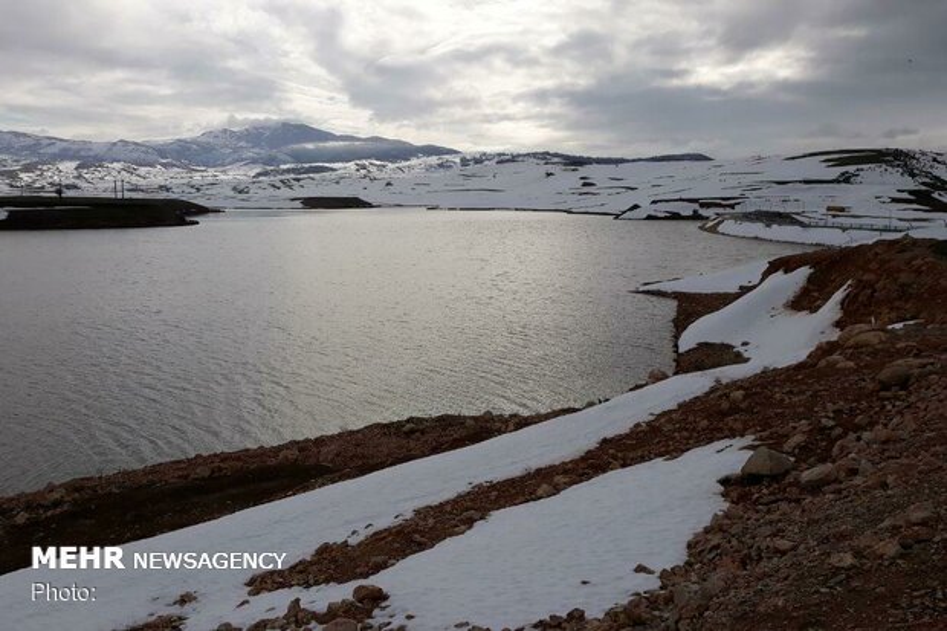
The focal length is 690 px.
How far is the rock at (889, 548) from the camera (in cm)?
743.2
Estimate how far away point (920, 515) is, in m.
7.84
